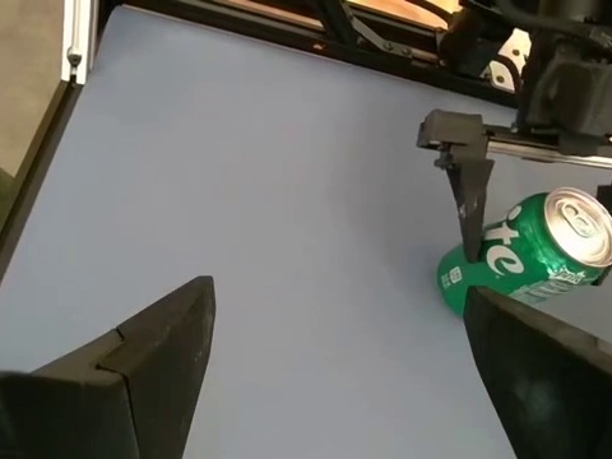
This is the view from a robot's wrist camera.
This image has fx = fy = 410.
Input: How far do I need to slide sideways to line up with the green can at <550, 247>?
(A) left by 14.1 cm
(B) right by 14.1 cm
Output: B
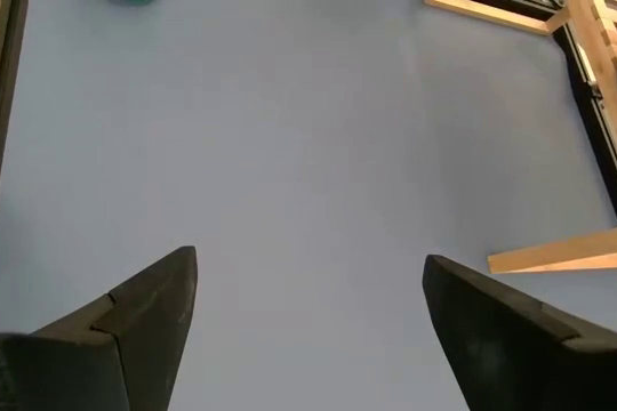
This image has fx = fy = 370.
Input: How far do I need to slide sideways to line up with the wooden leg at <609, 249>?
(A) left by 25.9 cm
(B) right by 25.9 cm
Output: B
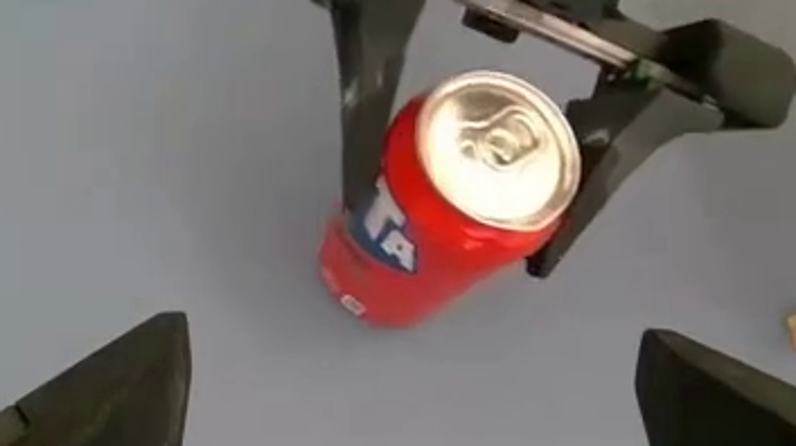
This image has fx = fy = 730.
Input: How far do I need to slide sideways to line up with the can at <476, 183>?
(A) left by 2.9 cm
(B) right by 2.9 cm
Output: B
